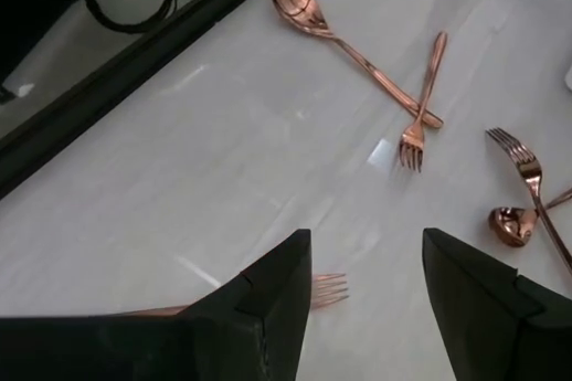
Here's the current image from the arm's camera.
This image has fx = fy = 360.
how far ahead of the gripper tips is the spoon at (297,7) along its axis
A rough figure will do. 270 mm
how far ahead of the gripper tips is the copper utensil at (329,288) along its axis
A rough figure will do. 115 mm
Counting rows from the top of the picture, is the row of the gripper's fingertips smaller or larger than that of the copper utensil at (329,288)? smaller
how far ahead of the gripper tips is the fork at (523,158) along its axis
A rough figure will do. 198 mm
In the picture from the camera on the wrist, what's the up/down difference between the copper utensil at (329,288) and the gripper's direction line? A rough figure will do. 98 mm down
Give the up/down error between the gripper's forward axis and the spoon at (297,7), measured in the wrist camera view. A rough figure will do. 98 mm up
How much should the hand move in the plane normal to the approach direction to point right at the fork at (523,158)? 147 mm right; 26 mm down
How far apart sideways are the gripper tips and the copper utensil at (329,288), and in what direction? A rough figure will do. 17 mm left
